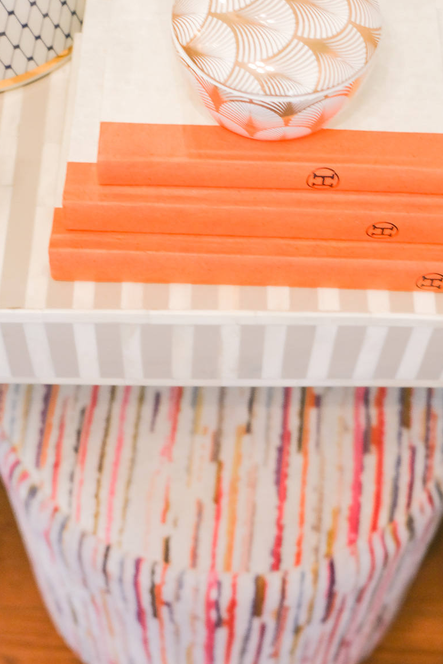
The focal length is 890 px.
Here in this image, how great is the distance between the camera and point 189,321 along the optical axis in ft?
2.09

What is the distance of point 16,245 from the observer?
26.0 inches

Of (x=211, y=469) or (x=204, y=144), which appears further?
(x=211, y=469)

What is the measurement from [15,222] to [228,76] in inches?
8.1

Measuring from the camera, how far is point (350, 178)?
24.1 inches

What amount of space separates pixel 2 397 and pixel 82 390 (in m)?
0.09

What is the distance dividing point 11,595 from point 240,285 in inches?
31.9

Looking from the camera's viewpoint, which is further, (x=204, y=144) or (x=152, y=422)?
(x=152, y=422)

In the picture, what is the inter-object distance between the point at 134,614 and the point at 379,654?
455 mm

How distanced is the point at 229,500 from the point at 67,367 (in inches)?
11.1

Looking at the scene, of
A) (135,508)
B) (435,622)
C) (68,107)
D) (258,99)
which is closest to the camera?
(258,99)

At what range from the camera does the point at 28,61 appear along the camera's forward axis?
0.70 m

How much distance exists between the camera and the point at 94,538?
89 centimetres

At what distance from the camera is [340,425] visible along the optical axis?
37.5 inches

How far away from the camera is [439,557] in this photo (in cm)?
133

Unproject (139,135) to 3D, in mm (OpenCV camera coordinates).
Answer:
(-57, -136, 612)

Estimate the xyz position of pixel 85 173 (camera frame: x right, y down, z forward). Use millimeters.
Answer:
(-96, -111, 620)

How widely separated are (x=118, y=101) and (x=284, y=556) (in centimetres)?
48

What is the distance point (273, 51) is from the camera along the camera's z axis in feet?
1.90

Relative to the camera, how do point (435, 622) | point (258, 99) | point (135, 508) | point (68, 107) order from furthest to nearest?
point (435, 622)
point (135, 508)
point (68, 107)
point (258, 99)

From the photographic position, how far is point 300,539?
89cm

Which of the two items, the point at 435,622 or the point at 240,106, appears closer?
the point at 240,106

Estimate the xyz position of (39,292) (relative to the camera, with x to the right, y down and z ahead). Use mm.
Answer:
(-133, -29, 643)
